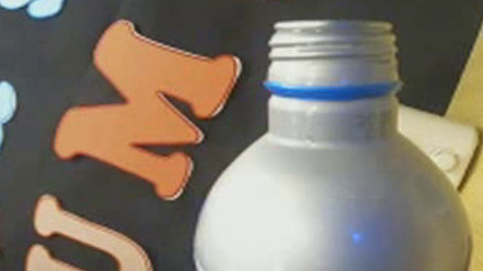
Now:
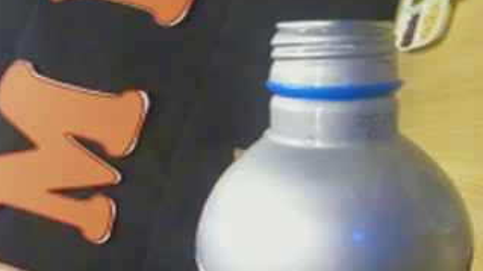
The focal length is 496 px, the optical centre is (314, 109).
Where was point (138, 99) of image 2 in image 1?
[231, 64]
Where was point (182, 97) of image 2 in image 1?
hidden
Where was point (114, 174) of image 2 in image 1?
[197, 134]
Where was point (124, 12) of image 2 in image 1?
out of view
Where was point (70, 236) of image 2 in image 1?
[143, 191]
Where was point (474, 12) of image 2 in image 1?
out of view
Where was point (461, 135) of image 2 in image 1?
out of view
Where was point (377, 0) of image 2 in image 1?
out of view
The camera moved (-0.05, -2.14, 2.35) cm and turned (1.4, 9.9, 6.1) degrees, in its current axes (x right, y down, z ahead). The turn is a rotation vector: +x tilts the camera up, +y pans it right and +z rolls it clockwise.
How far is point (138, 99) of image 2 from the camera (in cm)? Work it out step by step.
In image 1: (231, 64)
Lens distortion: too large to triangulate
Depth by eye ≈ 70.5 cm
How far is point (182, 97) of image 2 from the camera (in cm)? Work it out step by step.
In image 1: hidden, so can't triangulate
Depth by eye ≈ 71.6 cm
